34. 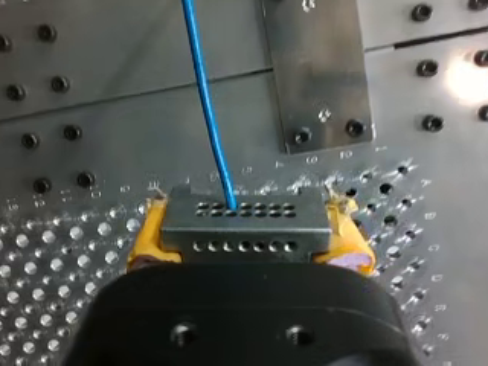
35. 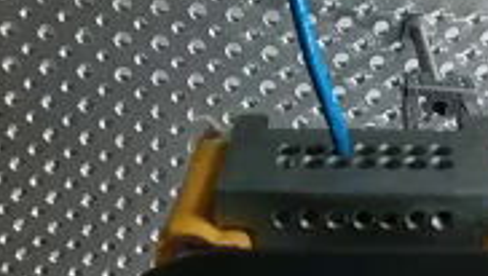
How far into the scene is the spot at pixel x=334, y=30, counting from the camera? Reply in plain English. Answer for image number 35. That's 18.0 inches.
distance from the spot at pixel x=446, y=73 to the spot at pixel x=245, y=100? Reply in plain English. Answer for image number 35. Looks like 4.7 inches.
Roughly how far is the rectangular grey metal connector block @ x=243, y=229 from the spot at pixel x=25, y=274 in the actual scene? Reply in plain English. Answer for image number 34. Roughly 10.5 inches.
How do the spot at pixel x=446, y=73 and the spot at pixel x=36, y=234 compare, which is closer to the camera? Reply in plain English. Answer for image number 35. The spot at pixel x=446, y=73 is nearer.
